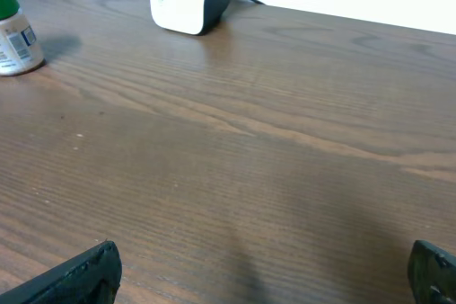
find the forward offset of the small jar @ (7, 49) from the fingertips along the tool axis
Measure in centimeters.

28.0 cm

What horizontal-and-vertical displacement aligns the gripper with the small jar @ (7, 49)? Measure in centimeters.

29.1 cm to the left, 5.0 cm up

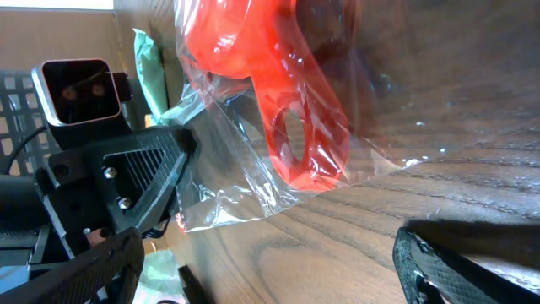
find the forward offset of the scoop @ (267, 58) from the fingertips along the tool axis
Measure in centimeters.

3.7 cm

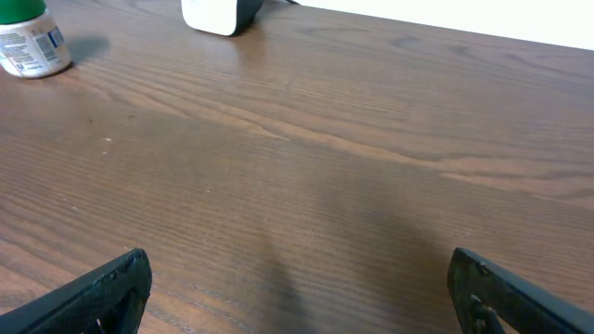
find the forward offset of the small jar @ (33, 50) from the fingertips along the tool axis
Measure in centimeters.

28.0 cm

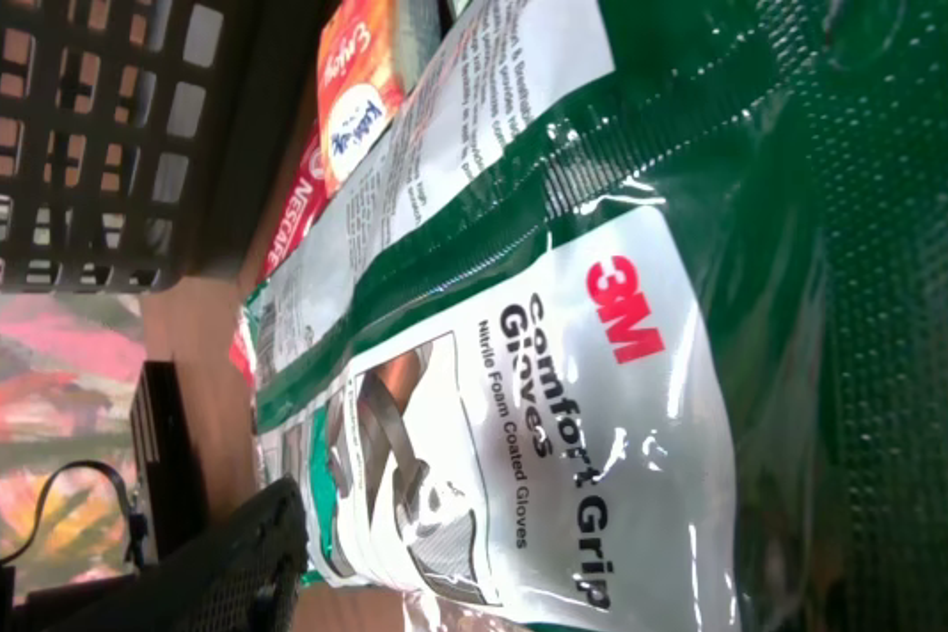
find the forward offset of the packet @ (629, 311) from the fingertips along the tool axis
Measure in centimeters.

1.1 cm

